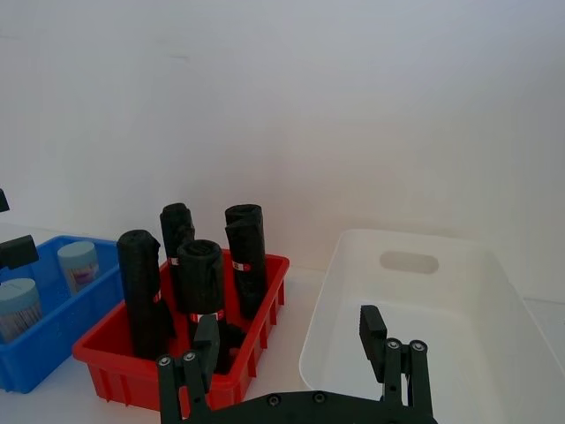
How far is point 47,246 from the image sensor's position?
1.834ft

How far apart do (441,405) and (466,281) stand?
0.173 metres

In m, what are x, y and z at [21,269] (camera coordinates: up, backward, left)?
(-0.087, -0.520, 0.392)

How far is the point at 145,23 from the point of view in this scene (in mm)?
538

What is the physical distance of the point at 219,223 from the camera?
640mm

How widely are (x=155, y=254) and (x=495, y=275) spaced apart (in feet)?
1.281

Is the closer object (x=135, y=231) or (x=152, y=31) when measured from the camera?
(x=135, y=231)

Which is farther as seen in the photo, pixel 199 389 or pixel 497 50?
pixel 497 50

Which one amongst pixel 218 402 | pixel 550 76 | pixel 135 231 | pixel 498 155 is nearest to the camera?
pixel 218 402

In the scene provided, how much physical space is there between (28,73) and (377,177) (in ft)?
2.124

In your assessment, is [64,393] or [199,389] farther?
[64,393]

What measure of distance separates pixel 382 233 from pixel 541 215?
0.221 meters

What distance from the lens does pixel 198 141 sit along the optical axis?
59.0cm

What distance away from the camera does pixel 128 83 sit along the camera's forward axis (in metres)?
0.585

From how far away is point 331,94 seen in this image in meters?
0.503

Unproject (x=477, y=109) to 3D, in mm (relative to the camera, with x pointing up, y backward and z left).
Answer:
(137, -457, -260)

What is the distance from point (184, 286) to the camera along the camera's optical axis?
1.150 ft

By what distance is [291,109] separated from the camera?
0.527m

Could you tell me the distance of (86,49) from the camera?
1.904ft

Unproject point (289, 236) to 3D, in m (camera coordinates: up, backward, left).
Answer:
(-0.042, -0.611, -0.014)

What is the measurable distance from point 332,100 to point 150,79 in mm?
303

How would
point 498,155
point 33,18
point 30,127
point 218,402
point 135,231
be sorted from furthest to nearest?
point 30,127 → point 33,18 → point 498,155 → point 135,231 → point 218,402

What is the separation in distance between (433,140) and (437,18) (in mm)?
153
